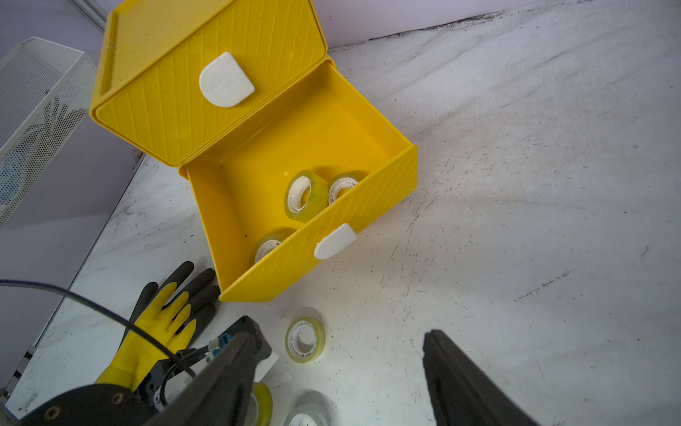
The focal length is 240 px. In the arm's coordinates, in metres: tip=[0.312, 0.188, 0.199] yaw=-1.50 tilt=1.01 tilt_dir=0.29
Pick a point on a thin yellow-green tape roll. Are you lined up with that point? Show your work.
Thin yellow-green tape roll: pixel (259, 410)
Going straight down, the gripper lands at: (397, 349)
Offset right in the image ≈ -0.144 m
Offset up in the image ≈ -0.052 m
Image right, in the arm's axes = (cos(yaw), sin(yaw)) = (cos(-1.50), sin(-1.50)) = (0.071, -0.997)
Image up, in the arm's axes = (-sin(yaw), cos(yaw)) = (0.997, 0.071)
Move = offset right × image right + offset up × image up = -0.144 × (0.071, -0.997) + (-0.052) × (0.997, 0.071) = (-0.062, 0.140) m
Goal = tip + move = (0.312, 0.188) + (-0.062, 0.140) = (0.250, 0.328) m
Length of the move = √((-0.062)² + 0.140²) = 0.153 m
Lined up (within 0.02 m)? 0.153 ≥ 0.02, so no
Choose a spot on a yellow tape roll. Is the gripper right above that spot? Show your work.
Yellow tape roll: pixel (301, 209)
Going straight down, the gripper lands at: (397, 349)
Offset right in the image ≈ -0.063 m
Offset up in the image ≈ 0.107 m
Image right, in the arm's axes = (cos(yaw), sin(yaw)) = (cos(-1.50), sin(-1.50)) = (0.071, -0.997)
Image up, in the arm's axes = (-sin(yaw), cos(yaw)) = (0.997, 0.071)
Move = offset right × image right + offset up × image up = -0.063 × (0.071, -0.997) + 0.107 × (0.997, 0.071) = (0.102, 0.070) m
Goal = tip + move = (0.312, 0.188) + (0.102, 0.070) = (0.414, 0.258) m
Length of the move = √(0.102² + 0.070²) = 0.124 m
Lined up (within 0.02 m)? 0.124 ≥ 0.02, so no
